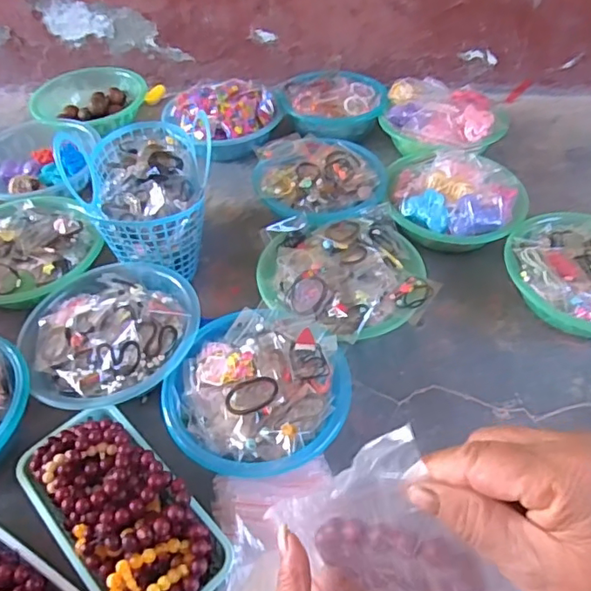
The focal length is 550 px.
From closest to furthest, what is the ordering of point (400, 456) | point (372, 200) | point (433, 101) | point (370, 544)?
1. point (400, 456)
2. point (370, 544)
3. point (372, 200)
4. point (433, 101)

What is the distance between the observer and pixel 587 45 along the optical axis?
3.850 feet

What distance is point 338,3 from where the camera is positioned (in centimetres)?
112.4

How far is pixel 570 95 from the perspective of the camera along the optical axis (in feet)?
3.997

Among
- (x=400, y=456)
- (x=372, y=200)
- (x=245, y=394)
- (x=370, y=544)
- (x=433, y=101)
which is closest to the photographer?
(x=400, y=456)

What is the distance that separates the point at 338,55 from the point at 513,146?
429mm

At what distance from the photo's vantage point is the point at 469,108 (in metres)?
0.987

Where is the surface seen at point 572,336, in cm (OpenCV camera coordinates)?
(40.3, 5.9, 79.4)

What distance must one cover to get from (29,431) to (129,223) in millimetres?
306

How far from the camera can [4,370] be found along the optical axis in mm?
696

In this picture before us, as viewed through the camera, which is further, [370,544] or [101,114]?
[101,114]

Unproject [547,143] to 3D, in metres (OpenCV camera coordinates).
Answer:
(0.525, -0.317, 1.136)

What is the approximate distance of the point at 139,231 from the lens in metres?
0.766

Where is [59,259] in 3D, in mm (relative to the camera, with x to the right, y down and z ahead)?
(-355, -55, 822)

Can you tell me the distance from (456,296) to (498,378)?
0.165m

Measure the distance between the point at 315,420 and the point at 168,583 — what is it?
8.94 inches

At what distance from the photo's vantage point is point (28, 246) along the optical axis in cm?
83.0

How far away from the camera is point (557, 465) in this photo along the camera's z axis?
0.208 metres

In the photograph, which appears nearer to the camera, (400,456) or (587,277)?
(400,456)

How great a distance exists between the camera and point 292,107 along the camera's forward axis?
1070 millimetres

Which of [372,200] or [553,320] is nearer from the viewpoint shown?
[553,320]

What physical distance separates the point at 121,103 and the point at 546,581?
3.944ft

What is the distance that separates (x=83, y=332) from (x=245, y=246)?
321 millimetres
